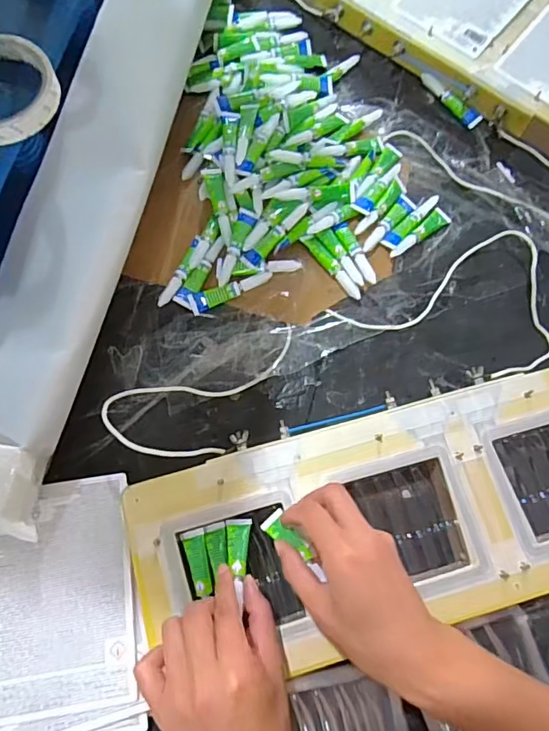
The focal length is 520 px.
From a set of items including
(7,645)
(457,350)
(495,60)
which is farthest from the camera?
(495,60)

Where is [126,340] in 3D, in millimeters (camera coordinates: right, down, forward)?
(-141, -24, 491)

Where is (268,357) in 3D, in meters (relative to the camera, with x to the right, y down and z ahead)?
(-0.005, -0.008, 0.486)

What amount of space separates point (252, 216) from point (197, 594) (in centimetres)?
34.1

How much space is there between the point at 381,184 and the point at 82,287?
313 millimetres

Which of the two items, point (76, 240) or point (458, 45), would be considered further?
point (458, 45)

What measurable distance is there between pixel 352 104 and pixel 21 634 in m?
0.599

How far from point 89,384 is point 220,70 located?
375 mm

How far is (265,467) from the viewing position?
16.67 inches

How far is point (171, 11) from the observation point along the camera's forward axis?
495mm

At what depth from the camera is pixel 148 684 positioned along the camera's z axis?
32.8 centimetres

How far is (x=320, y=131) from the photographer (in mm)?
545

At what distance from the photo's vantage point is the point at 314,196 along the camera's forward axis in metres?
0.504

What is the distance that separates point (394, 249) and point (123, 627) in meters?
0.411

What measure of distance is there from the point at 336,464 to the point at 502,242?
294mm

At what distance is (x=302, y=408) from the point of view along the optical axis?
47.7 cm

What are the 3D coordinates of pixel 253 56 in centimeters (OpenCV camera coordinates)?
(-2.4, -34.7, 58.1)

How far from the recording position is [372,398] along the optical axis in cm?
48.1

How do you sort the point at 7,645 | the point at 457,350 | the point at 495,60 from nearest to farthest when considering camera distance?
the point at 7,645 < the point at 457,350 < the point at 495,60

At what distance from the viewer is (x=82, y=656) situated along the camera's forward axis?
15.36 inches

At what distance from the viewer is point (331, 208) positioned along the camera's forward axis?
0.513 meters

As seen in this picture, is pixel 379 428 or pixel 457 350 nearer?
pixel 379 428

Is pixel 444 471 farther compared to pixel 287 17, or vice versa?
pixel 287 17
